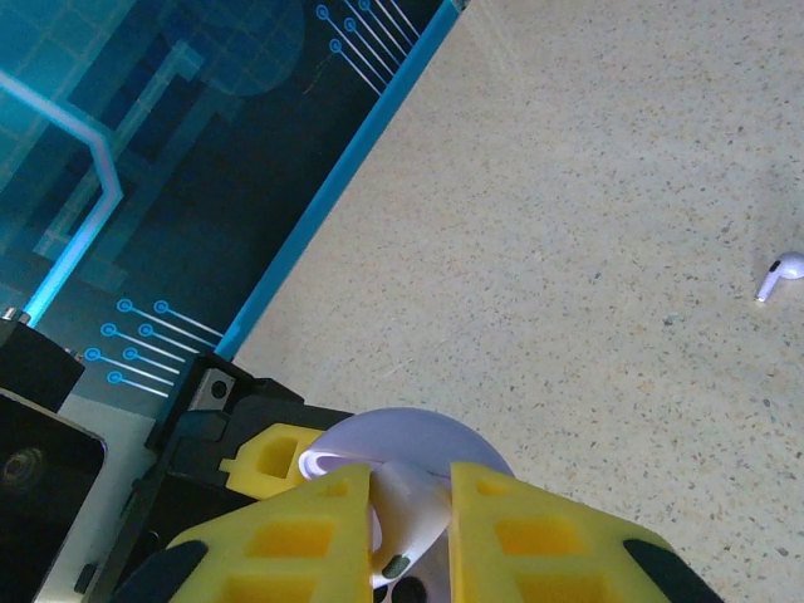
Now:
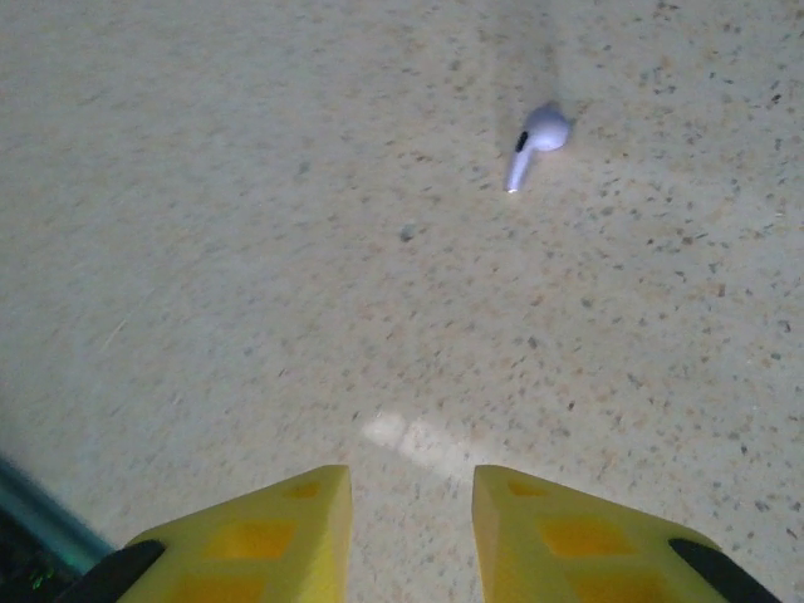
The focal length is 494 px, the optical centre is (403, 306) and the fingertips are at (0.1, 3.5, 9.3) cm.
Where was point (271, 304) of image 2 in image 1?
[545, 357]
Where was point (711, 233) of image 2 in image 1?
out of view
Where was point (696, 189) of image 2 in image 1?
out of view
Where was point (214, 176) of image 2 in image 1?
[525, 275]
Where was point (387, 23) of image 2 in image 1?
[679, 205]
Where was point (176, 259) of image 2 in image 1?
[476, 321]
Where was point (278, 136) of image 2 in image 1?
[583, 257]
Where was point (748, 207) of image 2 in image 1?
out of view
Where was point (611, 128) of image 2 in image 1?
out of view
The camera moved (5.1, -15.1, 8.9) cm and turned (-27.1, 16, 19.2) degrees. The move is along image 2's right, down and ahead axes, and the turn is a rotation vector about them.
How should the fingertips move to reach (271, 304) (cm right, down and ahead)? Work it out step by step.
Match in image 1: (545, 357)
Lens distortion: small
With the camera's turn undone = (545, 357) rotated by (27.1, -16, -19.2) degrees = (377, 91)
Shift in y = 91 − 304 = -213 px
Pixels from centre = 91 − 306 = -215 px
Depth = (focal length × move down − pixels from centre × move ahead) ÷ shift = (494 × (-15.1) − (-215) × 8.9) ÷ (-213) = (-7459.4 − (-1913.5)) ÷ (-213) = -5545.9 ÷ (-213) = 26.0 cm
Right of the camera = (x − centre x) × depth ÷ focal length = (271 − 403) × 26.0 ÷ 494 = -6.9 cm
Down from the camera = (y − centre y) × depth ÷ focal length = (304 − 306) × 26.0 ÷ 494 = -0.1 cm
From the fingertips = (right, down, depth) − fingertips = (-6.9, -0.1, 26.0) − (0.1, 3.5, 9.3) = (-7.0, -3.6, 16.7) cm
If I closed now, would that point be between the fingertips? no
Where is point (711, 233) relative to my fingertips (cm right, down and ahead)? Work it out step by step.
Match in image 1: out of view, so can't triangulate
Depth ≈ 16.9 cm
Right of the camera ≈ 10.7 cm
Down from the camera ≈ -2.6 cm
From the fingertips = (right, down, depth) − fingertips = (10.7, -2.6, 16.9) − (0.1, 3.5, 9.3) = (10.6, -6.1, 7.6) cm
If I closed now, would that point be between the fingertips? no
